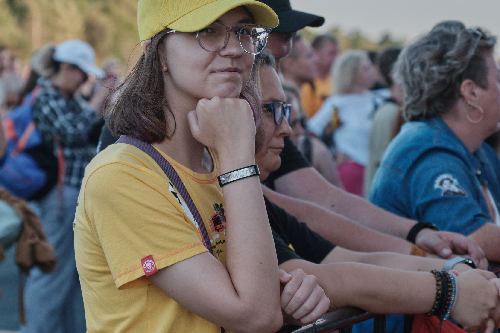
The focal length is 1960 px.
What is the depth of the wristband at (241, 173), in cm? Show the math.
Edges: (218, 181), (259, 169)
True size ≈ 6.5 cm
Size in the image = √((259 − 218)² + (181 − 169)²) = 43 px
Distance = focal length × true size / size in the image = 1960 × 6.5 / 43 = 296.3 cm
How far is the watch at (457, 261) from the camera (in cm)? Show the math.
Edges: (442, 268), (476, 265)
True size ≈ 6.0 cm
Size in the image = √((476 − 442)² + (268 − 265)²) = 34 px
Distance = focal length × true size / size in the image = 1960 × 6.0 / 34 = 345.9 cm
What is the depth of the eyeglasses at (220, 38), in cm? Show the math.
Edges: (195, 34), (267, 40)
True size ≈ 11.4 cm
Size in the image = √((267 − 195)² + (40 − 34)²) = 72 px
Distance = focal length × true size / size in the image = 1960 × 11.4 / 72 = 310.3 cm
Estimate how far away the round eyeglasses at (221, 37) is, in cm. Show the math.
Edges: (195, 35), (267, 40)
True size ≈ 11.3 cm
Size in the image = √((267 − 195)² + (40 − 35)²) = 72 px
Distance = focal length × true size / size in the image = 1960 × 11.3 / 72 = 307.6 cm
